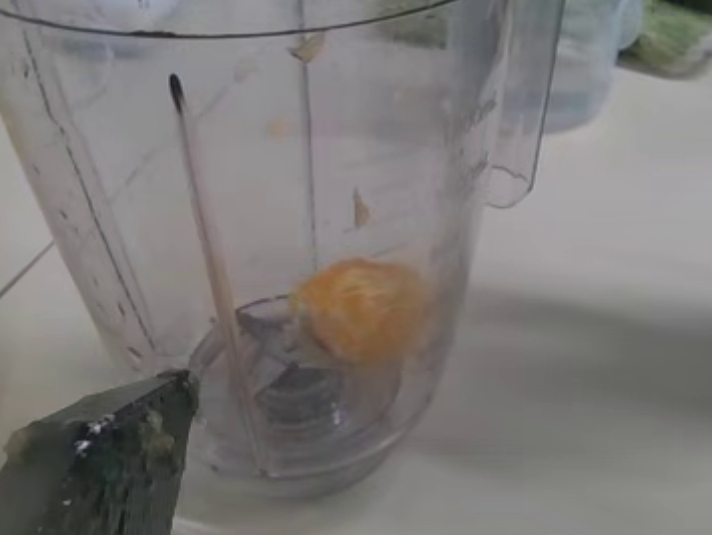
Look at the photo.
please estimate depth for the spot at [424, 515]
Measure in centimeters.
23.7
For this image, determine the depth of the spot at [544, 501]. Measure in centimeters.
23.8
What's the camera depth reading for the spot at [227, 507], in centimeters?
24.3
